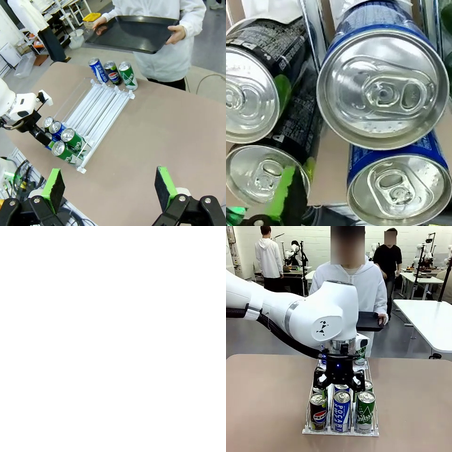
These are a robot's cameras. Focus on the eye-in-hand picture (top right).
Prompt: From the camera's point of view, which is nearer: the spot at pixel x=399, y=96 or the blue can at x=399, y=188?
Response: the spot at pixel x=399, y=96

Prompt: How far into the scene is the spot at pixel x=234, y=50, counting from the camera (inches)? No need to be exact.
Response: approximately 5 inches

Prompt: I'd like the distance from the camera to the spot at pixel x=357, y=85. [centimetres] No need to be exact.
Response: approximately 11 centimetres

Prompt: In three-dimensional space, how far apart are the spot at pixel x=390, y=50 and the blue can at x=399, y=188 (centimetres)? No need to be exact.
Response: approximately 7 centimetres

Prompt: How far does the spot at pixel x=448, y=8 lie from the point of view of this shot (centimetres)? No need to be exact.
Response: approximately 18 centimetres

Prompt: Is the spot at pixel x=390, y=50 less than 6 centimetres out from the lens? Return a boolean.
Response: false

